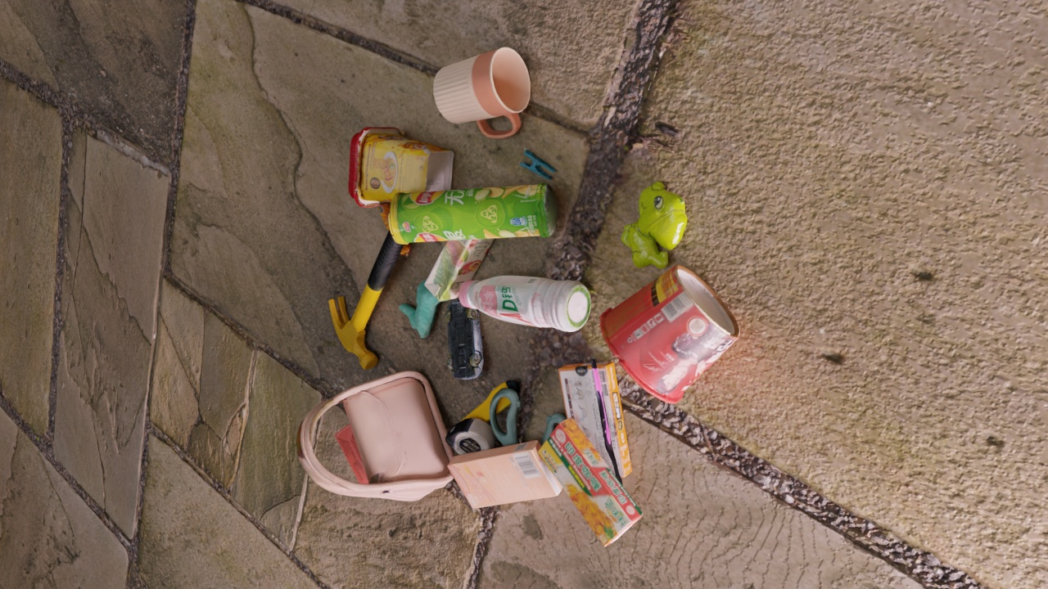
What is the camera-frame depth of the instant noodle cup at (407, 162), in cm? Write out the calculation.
Edges: (349, 167), (452, 167)
Physical size across the view ≈ 15.1 cm
Size in the image = 452 − 349 = 103 px
Focal length ≈ 750 px
Depth = focal length × physical size / size in the image = 750 × 15.1 / 103 = 110.0 cm
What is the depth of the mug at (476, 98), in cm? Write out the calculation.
Edges: (433, 92), (530, 92)
Physical size across the view ≈ 13.1 cm
Size in the image = 530 − 433 = 97 px
Depth = focal length × physical size / size in the image = 750 × 13.1 / 97 = 101.3 cm
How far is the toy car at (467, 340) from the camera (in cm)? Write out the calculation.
Edges: (456, 299), (460, 379)
Physical size across the view ≈ 12.0 cm
Size in the image = √((460 − 456)² + (379 − 299)²) = 80 px
Depth = focal length × physical size / size in the image = 750 × 12.0 / 80 = 112.5 cm
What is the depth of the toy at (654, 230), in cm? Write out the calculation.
Edges: (672, 192), (636, 267)
Physical size across the view ≈ 10.1 cm
Size in the image = √((672 − 636)² + (267 − 192)²) = 83 px
Depth = focal length × physical size / size in the image = 750 × 10.1 / 83 = 91.3 cm
